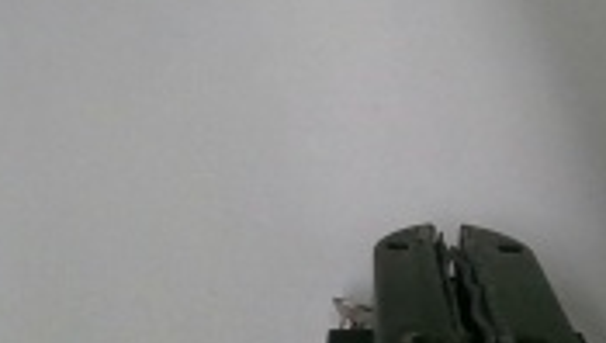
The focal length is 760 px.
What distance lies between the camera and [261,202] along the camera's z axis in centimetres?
12.5

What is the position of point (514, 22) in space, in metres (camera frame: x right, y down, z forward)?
(0.036, -0.025, 0.126)

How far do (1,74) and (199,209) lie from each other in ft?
0.161

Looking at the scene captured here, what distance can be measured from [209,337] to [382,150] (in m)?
0.041

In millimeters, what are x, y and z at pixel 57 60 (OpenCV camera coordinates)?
(-45, -20, 145)

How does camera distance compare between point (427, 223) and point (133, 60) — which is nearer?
point (427, 223)

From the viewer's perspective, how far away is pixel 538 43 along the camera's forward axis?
0.123m

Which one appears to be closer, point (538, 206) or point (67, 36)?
point (538, 206)

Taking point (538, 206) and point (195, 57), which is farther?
point (195, 57)

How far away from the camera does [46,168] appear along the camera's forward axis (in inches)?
5.42

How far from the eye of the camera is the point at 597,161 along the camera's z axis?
114 mm

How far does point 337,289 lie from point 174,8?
0.061 metres

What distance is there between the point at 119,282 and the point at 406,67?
6.0 centimetres

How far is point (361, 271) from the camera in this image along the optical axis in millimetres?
117

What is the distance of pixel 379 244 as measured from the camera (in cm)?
11.8

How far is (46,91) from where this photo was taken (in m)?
0.143

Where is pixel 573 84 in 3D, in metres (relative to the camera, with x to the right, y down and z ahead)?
(0.044, -0.014, 0.120)

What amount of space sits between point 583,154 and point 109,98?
82 millimetres

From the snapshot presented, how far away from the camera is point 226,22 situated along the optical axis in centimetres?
13.9

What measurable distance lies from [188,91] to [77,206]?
2.7 centimetres

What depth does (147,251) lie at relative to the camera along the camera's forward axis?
128 millimetres
